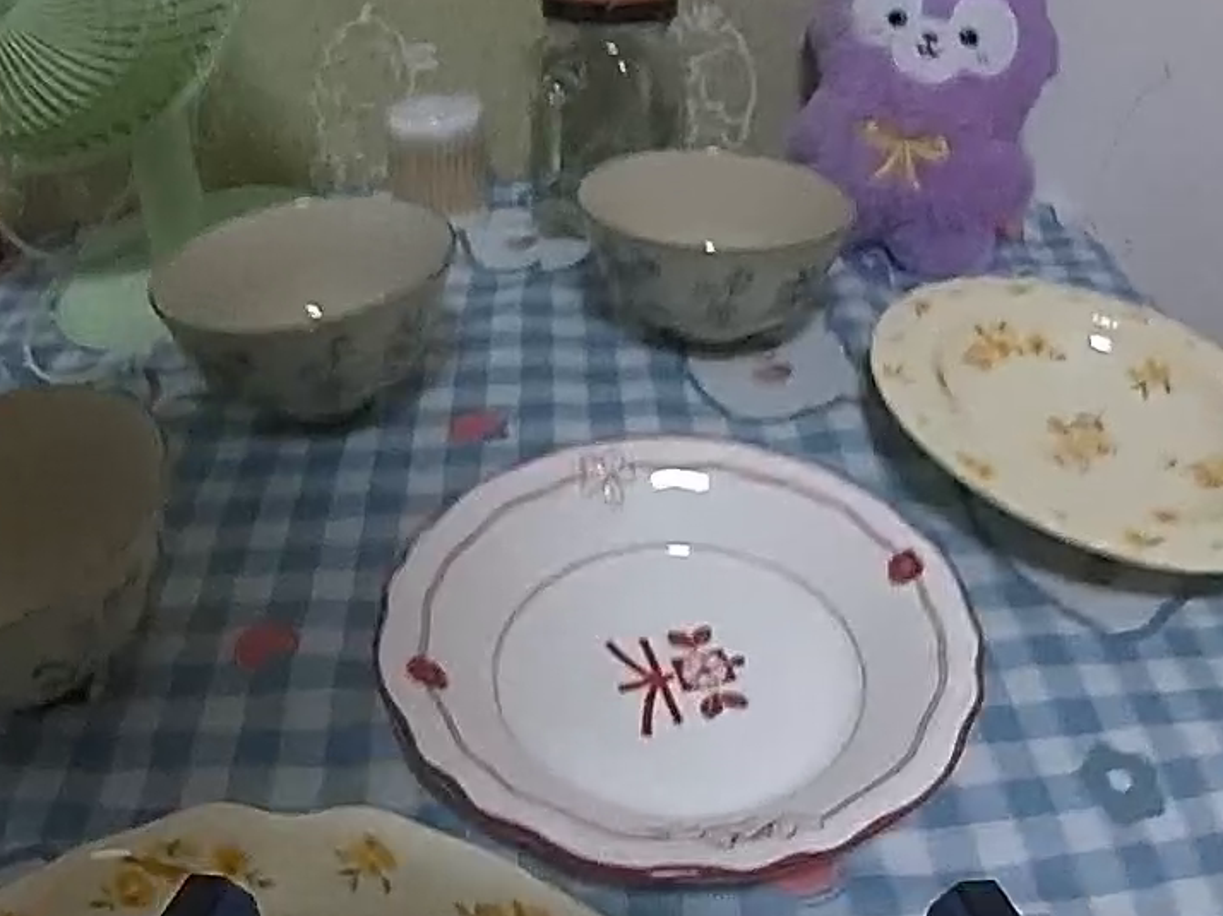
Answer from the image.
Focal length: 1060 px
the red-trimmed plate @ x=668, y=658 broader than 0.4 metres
No.
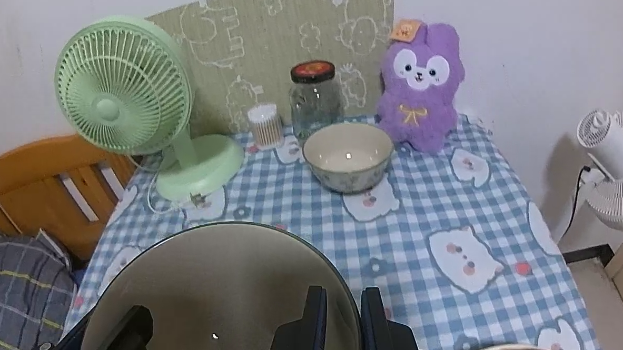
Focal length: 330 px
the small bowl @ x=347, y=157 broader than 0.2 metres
No.
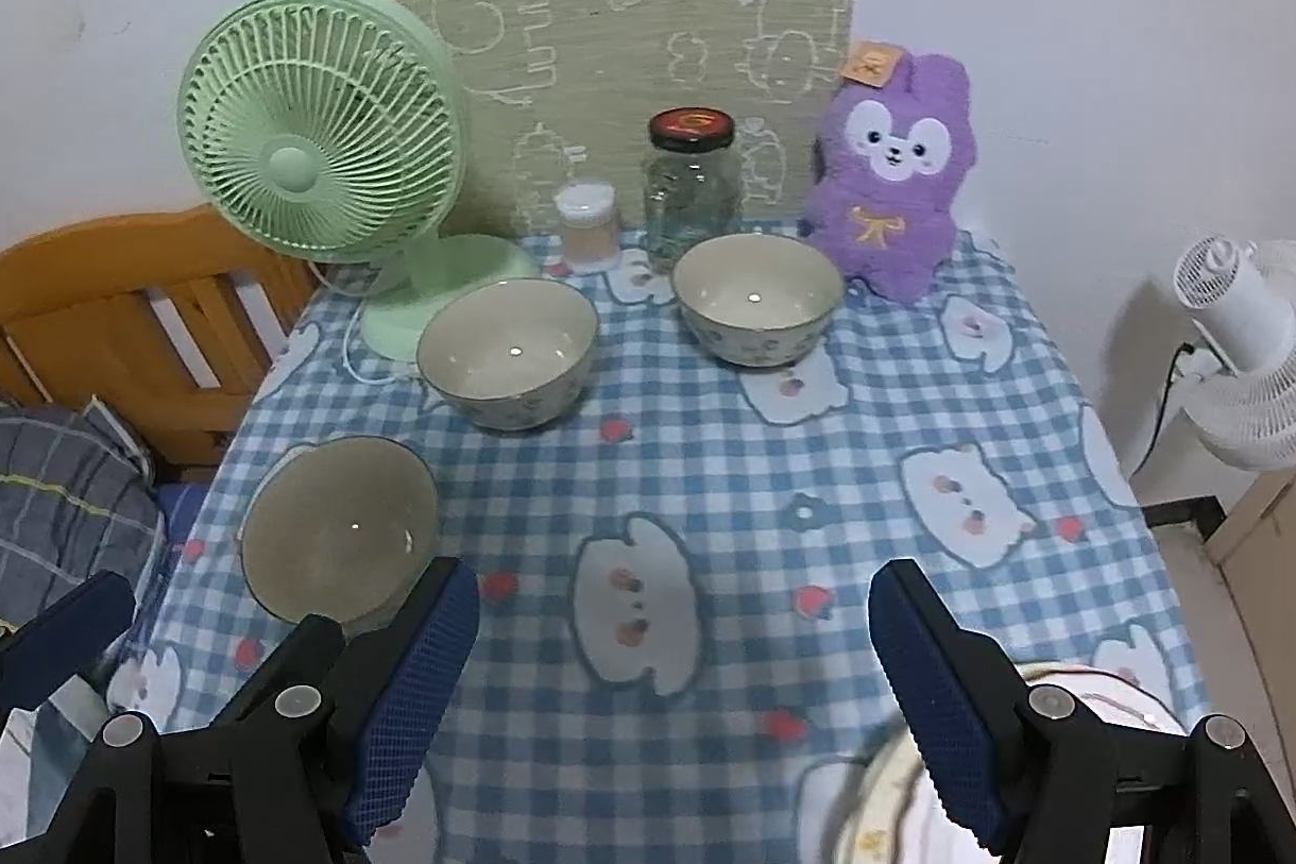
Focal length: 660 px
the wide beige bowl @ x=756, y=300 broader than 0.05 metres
Yes.
